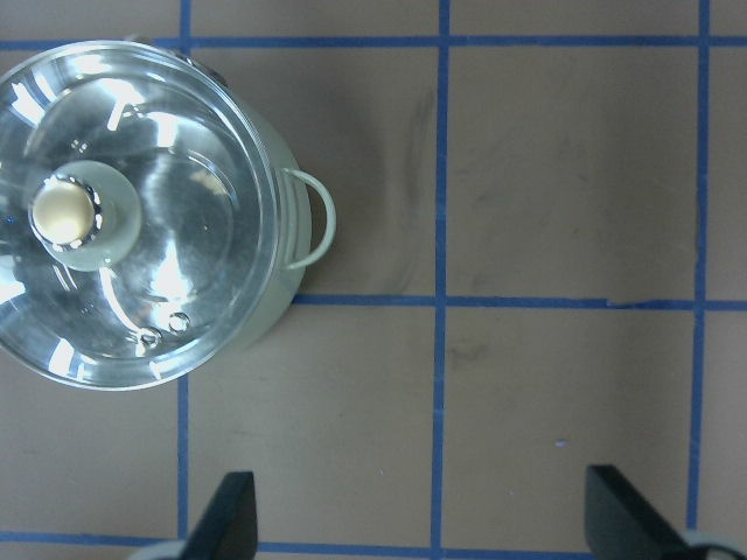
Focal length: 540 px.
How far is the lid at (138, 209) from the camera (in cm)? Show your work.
Actual size ≈ 23.7 cm
Opposite edges: (138, 44), (138, 386)
Size in the image = 386 − 44 = 342 px
Distance = focal length × actual size ÷ size in the image = 540 × 23.7 ÷ 342 = 37.4 cm
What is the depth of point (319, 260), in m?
0.505
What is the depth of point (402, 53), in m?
0.492
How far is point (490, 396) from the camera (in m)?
0.506
